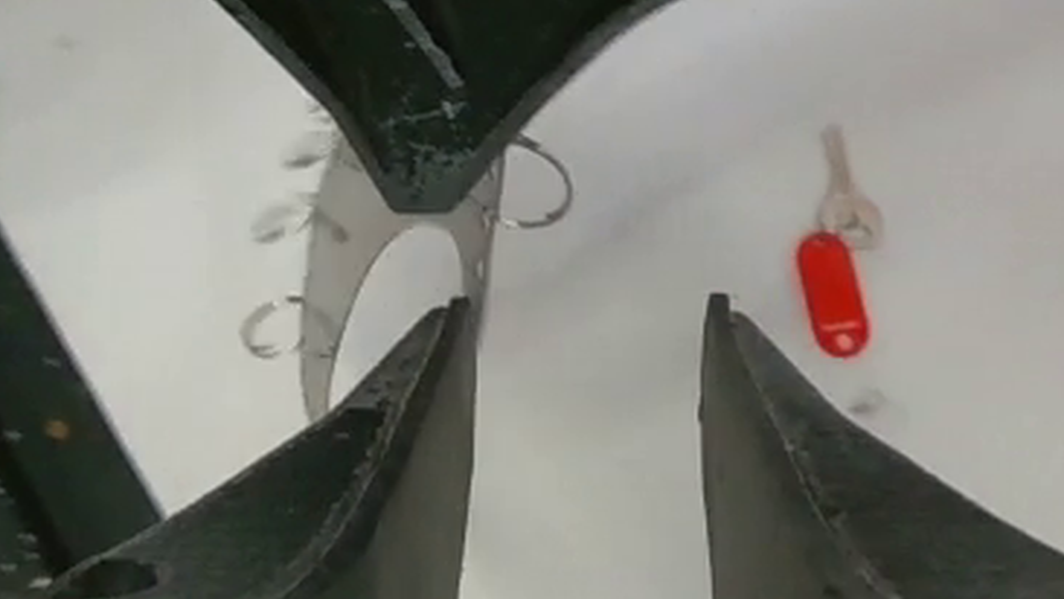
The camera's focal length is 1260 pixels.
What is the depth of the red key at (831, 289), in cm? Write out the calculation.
Real span ≈ 4.8 cm
Opposite edges: (817, 232), (848, 356)
Span in the image = √((848 - 817)² + (356 - 232)²) = 128 px
Depth = focal length · real span / span in the image = 1260 · 4.8 / 128 = 47.2 cm
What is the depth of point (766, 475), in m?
0.097
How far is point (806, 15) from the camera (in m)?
0.522
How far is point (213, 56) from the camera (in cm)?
46.5
